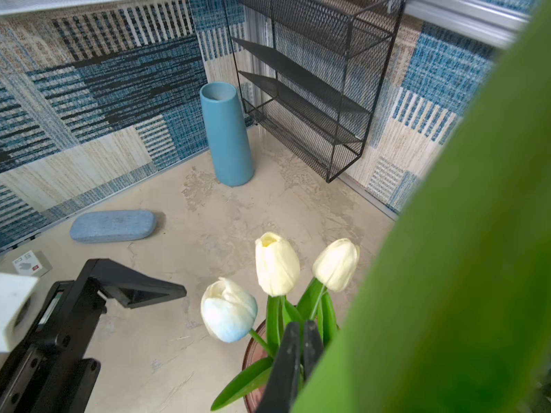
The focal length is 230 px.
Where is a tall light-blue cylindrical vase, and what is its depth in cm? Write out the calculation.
Location: (220, 102)
Edge pixels: (207, 137), (246, 129)
Apparent size = √((246 − 207)² + (137 − 129)²) = 40 px
Actual size ≈ 8.4 cm
Distance from the camera = focal length × actual size / apparent size = 230 × 8.4 / 40 = 48.3 cm
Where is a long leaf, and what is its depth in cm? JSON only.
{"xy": [250, 379], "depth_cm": 19.4}
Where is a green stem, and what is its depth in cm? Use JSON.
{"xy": [266, 349], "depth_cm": 20.8}
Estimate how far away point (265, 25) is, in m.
0.593
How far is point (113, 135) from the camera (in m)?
0.552
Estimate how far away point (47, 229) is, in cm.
50.3
